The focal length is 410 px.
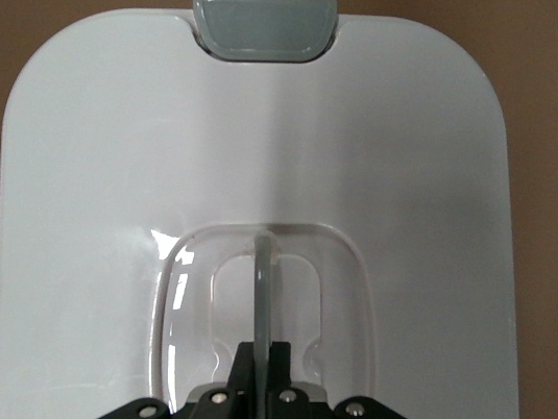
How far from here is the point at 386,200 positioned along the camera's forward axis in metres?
0.196

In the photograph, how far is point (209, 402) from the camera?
0.379 feet

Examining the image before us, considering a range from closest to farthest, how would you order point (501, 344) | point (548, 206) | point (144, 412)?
point (144, 412), point (501, 344), point (548, 206)

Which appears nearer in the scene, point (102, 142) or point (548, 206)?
point (102, 142)

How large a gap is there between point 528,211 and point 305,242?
256 millimetres

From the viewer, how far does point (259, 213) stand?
7.67 inches

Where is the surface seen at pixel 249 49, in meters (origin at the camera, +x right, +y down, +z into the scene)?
(-0.014, -0.076, 0.192)

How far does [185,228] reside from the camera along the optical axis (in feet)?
0.633

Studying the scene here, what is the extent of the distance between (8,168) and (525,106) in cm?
38.5

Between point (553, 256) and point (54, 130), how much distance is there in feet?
1.274

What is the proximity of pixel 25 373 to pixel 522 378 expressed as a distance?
36.7 cm

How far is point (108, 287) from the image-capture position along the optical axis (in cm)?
18.4

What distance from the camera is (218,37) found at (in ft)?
0.626

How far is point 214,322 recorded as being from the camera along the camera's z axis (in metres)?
0.190

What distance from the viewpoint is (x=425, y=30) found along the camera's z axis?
0.203 m

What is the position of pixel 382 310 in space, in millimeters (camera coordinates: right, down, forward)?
(49, 48, 190)

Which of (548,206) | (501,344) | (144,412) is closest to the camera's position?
(144,412)

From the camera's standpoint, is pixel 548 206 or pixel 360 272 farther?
pixel 548 206

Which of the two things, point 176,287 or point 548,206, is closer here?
point 176,287

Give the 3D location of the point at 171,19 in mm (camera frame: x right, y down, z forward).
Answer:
(-53, -94, 200)

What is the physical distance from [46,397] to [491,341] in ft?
0.647

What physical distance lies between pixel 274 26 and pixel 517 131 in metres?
0.265

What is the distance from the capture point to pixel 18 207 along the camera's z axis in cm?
17.9
